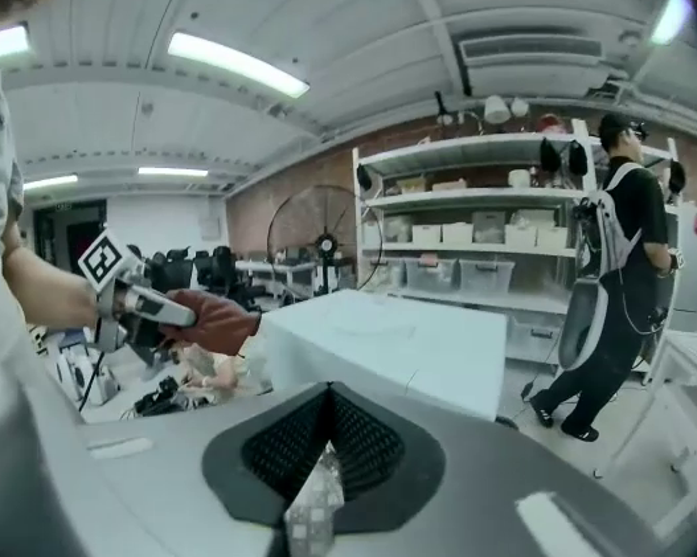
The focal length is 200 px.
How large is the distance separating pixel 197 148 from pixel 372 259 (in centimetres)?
350.4

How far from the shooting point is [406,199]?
5.587 feet

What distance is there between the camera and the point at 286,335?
35.1 centimetres

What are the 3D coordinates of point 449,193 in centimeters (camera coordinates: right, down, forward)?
(83.0, -69.4, 149.8)

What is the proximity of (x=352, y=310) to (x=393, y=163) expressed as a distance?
77.03 inches

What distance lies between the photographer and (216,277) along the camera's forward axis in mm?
2947

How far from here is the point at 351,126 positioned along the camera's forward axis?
2.351m

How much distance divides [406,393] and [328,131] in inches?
137.25

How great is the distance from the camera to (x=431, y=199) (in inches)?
63.52

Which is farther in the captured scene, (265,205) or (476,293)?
(265,205)

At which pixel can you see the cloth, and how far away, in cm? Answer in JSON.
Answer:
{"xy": [205, 322], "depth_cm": 23.0}

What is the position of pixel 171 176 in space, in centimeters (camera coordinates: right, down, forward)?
(-374.6, -225.0, 307.5)

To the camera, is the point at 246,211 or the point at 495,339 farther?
the point at 246,211

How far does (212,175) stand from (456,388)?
548.5 cm

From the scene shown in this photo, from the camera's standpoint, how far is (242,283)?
272.7cm

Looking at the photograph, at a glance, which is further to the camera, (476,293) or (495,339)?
(476,293)

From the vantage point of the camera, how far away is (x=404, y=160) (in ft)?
5.957

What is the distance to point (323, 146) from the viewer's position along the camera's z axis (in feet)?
8.982
